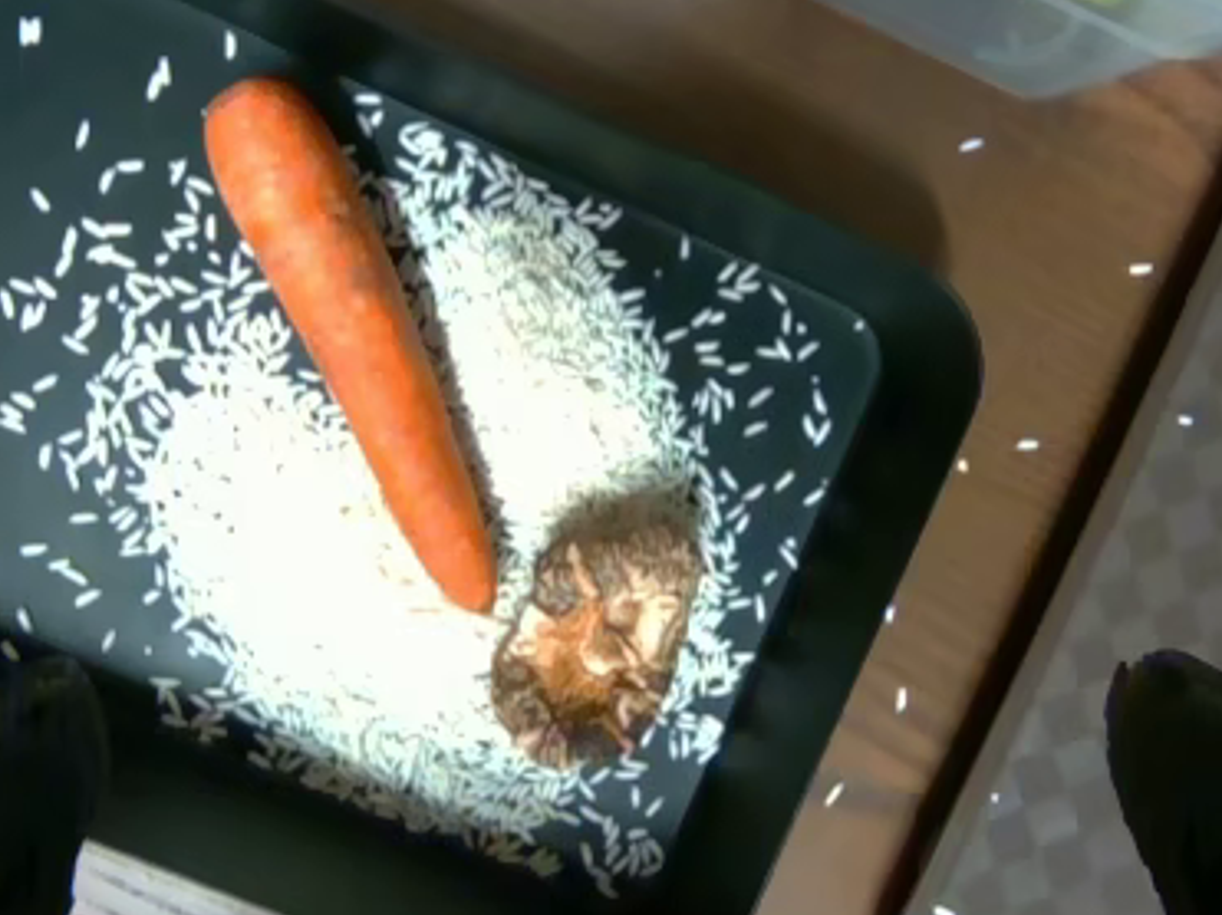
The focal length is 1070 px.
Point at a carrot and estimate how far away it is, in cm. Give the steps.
Location: (278, 162)
Edges: (238, 87), (493, 597)
Size in the image = √((493 - 238)² + (597 - 87)²) = 570 px
Physical size ≈ 13.2 cm
Distance = focal length · physical size / size in the image = 1070 · 13.2 / 570 = 24.8 cm
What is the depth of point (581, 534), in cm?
26.3
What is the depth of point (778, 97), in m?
0.280
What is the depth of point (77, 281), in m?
0.260
